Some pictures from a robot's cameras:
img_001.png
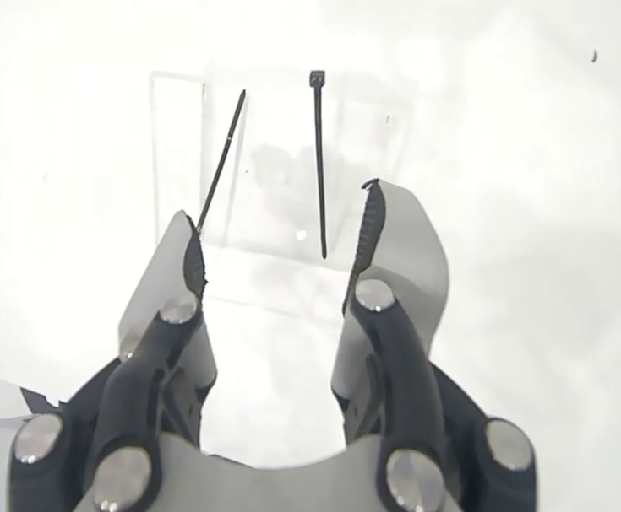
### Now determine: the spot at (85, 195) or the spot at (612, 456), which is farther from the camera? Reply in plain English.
As for the spot at (85, 195) and the spot at (612, 456), the farther away is the spot at (612, 456).

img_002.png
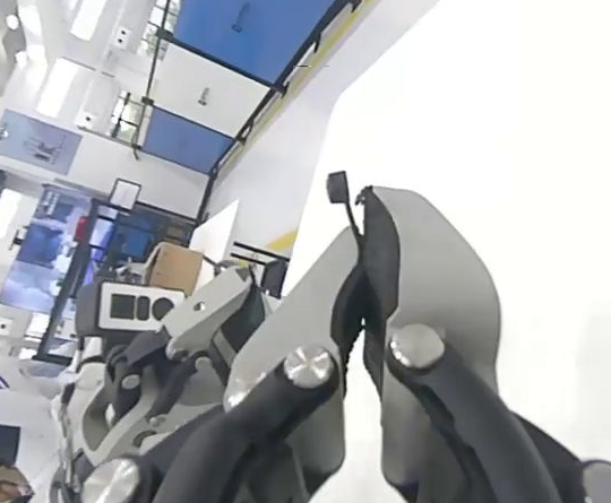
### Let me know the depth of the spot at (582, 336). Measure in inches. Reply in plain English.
From the lens, the spot at (582, 336) is about 10.0 inches away.

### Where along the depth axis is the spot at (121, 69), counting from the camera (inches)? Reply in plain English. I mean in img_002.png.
The spot at (121, 69) sits 237.7 inches from the camera.

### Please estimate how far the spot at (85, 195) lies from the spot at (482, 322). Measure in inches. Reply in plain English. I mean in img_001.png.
The vector from the spot at (85, 195) to the spot at (482, 322) has a length of 8.7 inches.

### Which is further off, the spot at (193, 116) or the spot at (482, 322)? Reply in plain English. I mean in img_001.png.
Between the spot at (193, 116) and the spot at (482, 322), the greater distance from the camera belongs to the spot at (482, 322).

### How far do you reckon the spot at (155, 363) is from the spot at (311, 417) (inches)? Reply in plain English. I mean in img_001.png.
distance from the spot at (155, 363) to the spot at (311, 417) is roughly 7.9 inches

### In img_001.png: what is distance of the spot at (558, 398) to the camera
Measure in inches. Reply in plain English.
The photo places the spot at (558, 398) at a depth of 8.6 inches.

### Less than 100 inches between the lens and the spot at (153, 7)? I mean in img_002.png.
no

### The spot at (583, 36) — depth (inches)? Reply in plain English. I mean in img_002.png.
The estimated depth of the spot at (583, 36) from the camera is 12.3 inches.

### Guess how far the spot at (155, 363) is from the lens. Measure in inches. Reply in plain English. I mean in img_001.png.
From the lens, the spot at (155, 363) is about 2.7 inches away.

